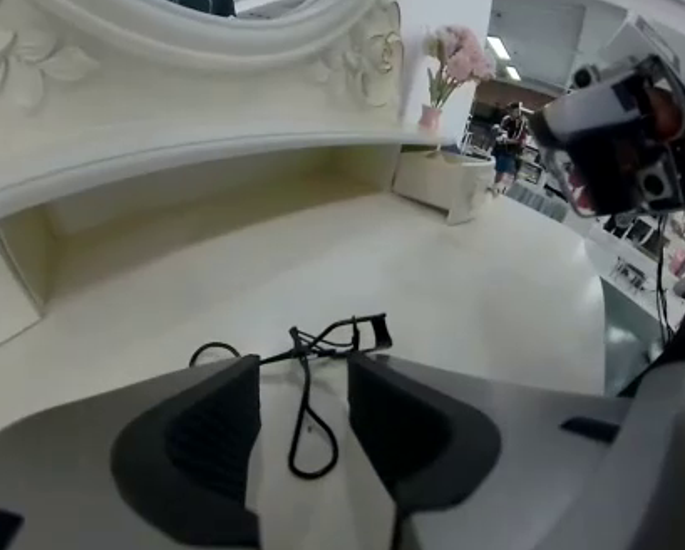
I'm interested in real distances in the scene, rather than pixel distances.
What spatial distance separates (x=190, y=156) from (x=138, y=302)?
0.103 meters

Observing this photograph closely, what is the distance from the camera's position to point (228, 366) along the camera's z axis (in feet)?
0.280

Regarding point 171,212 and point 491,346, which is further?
point 171,212

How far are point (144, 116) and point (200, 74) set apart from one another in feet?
0.217

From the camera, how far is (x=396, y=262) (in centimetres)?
23.2

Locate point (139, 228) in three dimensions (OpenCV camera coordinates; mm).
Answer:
(-188, -38, 187)

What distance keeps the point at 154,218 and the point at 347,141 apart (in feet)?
0.674

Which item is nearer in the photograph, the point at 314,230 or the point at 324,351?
the point at 324,351

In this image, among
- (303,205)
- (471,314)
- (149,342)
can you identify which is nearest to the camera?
(149,342)

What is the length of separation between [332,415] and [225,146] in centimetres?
16.4

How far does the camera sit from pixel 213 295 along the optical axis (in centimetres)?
15.8

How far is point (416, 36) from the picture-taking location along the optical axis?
35.0cm

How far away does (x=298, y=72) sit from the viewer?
241mm

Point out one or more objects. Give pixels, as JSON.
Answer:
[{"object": "black eyelash curler", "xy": [362, 334]}]

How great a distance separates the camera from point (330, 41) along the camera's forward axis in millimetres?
231

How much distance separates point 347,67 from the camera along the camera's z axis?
28.8cm

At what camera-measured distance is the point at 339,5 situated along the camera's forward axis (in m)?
0.204

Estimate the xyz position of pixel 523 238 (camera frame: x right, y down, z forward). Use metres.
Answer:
(0.264, -0.044, 0.338)
